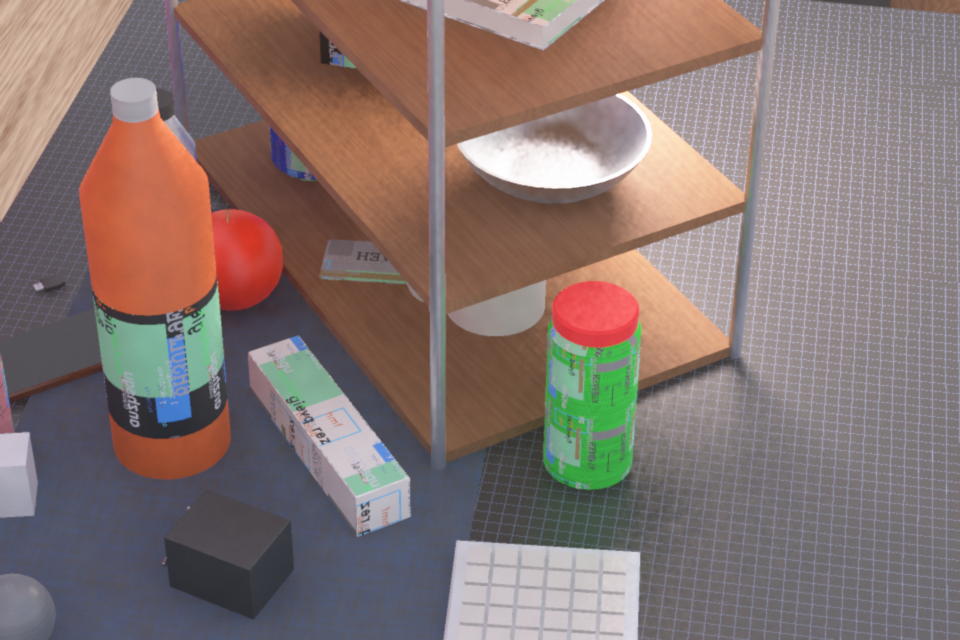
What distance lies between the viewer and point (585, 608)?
56.20 inches

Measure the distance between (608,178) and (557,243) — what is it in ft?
0.197

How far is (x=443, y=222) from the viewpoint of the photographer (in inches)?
55.92

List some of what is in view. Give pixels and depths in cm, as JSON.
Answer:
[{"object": "plug", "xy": [50, 283], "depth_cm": 172.7}, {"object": "jar", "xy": [591, 384], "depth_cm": 147.5}]

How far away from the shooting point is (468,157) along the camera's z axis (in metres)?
1.543

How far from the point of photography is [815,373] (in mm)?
1653

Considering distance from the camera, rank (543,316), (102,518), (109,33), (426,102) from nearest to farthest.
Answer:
(426,102) < (102,518) < (543,316) < (109,33)

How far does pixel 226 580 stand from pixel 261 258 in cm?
32.9

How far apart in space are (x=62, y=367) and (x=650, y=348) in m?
0.462

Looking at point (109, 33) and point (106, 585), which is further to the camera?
point (109, 33)

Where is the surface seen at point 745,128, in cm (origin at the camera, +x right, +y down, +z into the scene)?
(24.4, -17.6, 192.6)

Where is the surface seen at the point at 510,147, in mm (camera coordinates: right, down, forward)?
(23, -133, 1615)

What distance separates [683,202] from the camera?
157.0cm

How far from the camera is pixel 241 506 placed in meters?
1.456

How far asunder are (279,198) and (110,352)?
35.9cm

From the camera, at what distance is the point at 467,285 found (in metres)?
1.488

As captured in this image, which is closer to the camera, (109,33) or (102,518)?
(102,518)

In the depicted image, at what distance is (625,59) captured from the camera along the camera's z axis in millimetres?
1460
